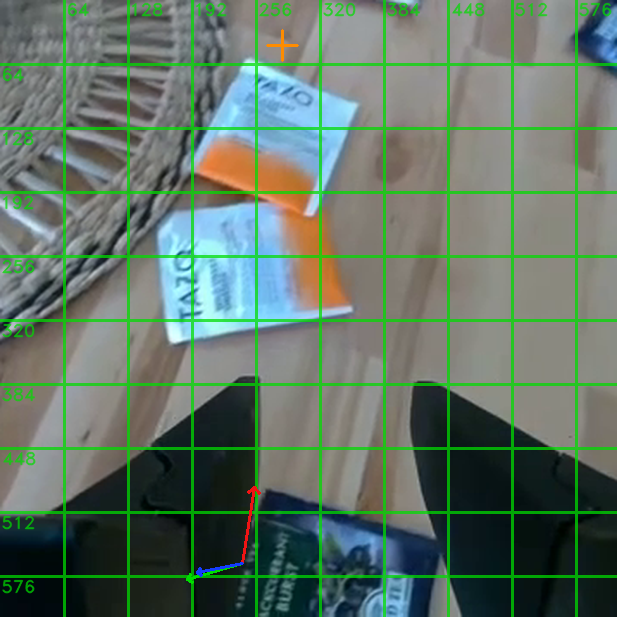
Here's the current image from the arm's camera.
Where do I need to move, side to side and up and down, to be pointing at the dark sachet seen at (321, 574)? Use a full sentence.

Centering the claw on the dark sachet seen at (321, 574) means moving it 1 millimetre to the left and 112 millimetres down.

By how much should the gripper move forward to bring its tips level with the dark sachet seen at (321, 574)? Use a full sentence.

The forward offset of the dark sachet seen at (321, 574) from the gripper's fingertips along the tool axis is 70 millimetres.

